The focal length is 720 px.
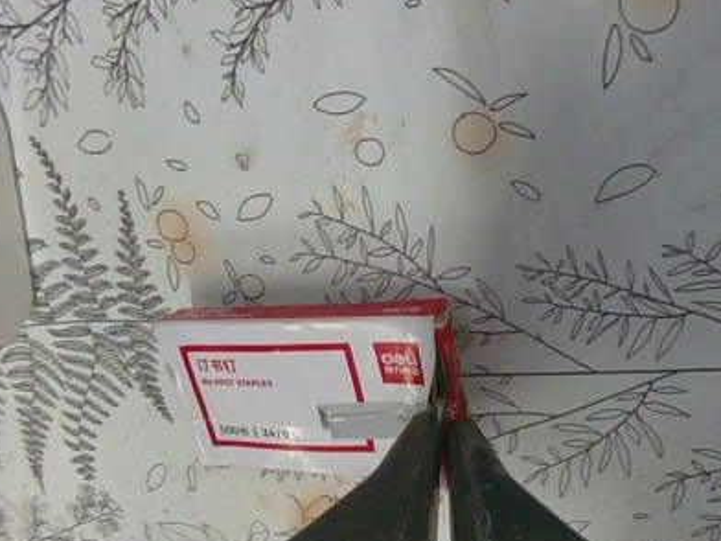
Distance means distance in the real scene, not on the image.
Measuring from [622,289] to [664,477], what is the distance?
0.040 meters

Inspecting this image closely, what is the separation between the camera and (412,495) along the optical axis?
0.310ft

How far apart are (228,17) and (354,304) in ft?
0.207

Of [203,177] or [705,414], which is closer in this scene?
[705,414]

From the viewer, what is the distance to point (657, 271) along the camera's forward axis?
0.126m

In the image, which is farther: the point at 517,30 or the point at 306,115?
the point at 306,115

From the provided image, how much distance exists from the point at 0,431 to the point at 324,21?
16.9 cm

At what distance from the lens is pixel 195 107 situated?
16.4 centimetres

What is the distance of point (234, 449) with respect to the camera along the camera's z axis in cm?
17.2

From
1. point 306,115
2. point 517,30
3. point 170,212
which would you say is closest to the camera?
point 517,30

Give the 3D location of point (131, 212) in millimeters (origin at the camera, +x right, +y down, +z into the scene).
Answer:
(-54, -13, 181)

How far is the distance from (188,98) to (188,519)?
0.116 meters

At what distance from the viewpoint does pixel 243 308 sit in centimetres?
16.8

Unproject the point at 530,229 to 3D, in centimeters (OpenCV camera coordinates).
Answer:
(3.2, -0.8, 13.5)

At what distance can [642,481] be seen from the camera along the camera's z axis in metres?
0.138

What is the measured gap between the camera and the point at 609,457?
14.0 cm

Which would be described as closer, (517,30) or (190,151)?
(517,30)

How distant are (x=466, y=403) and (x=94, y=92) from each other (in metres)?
0.110

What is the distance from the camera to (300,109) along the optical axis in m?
0.152

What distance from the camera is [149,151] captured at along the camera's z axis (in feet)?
0.568

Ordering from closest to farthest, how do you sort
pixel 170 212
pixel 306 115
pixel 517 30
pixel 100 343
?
pixel 517 30 → pixel 306 115 → pixel 170 212 → pixel 100 343

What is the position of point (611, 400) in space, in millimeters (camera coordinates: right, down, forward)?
(50, 26, 137)

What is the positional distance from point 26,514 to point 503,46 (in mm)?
211
